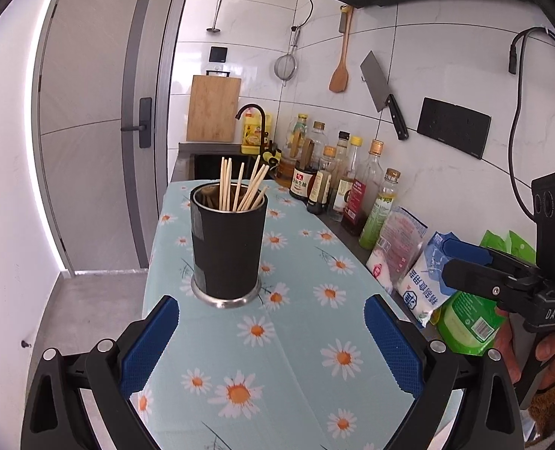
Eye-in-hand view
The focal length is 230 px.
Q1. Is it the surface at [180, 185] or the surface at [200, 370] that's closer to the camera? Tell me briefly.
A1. Pretty sure it's the surface at [200, 370].

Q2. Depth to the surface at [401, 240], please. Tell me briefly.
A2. 15.9 in or so.

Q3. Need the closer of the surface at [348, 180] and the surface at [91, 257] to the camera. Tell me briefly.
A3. the surface at [348, 180]

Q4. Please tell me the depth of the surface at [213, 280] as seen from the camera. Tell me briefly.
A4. It's 12.7 in away.

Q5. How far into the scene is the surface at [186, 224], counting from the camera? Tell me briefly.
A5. Maybe 20.8 in.

